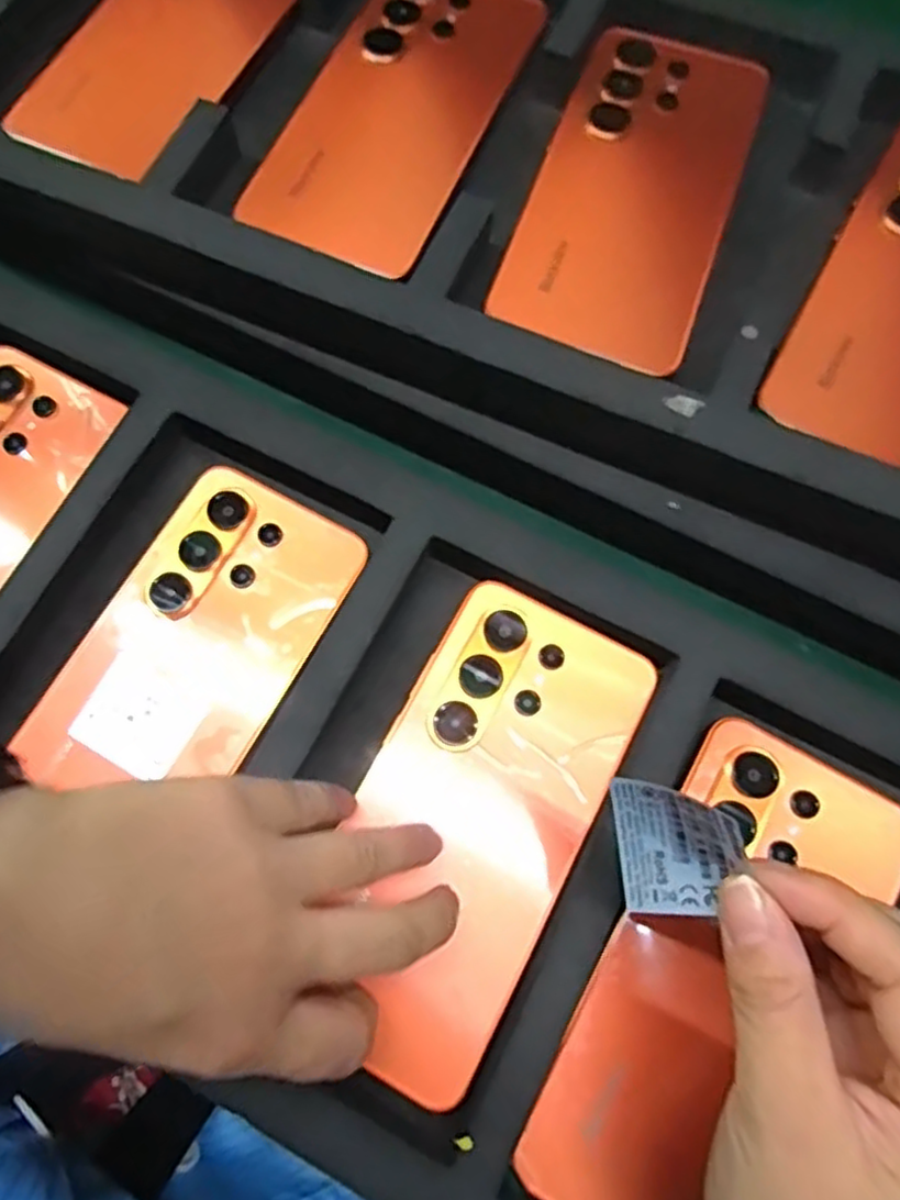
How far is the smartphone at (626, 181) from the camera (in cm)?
30.8
